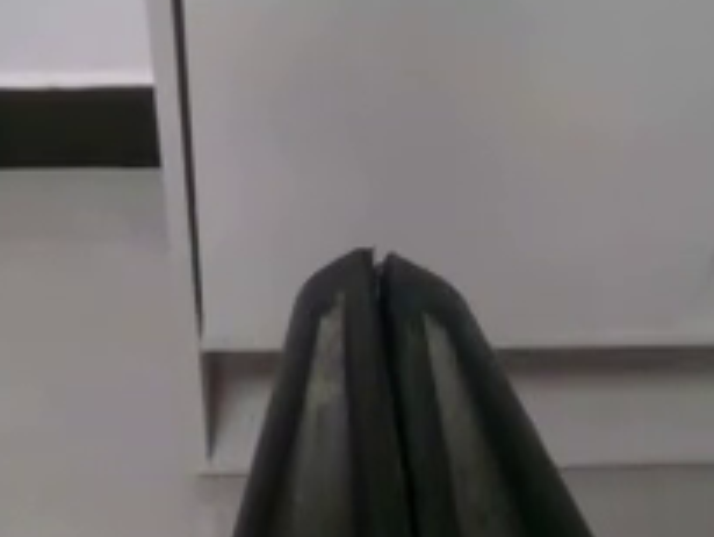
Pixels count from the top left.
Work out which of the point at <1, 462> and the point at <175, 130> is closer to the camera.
The point at <175, 130>
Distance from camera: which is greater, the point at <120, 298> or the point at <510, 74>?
The point at <120, 298>
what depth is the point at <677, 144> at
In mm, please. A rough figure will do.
524 mm
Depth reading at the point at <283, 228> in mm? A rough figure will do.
535 mm
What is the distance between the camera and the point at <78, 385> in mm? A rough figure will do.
746 mm
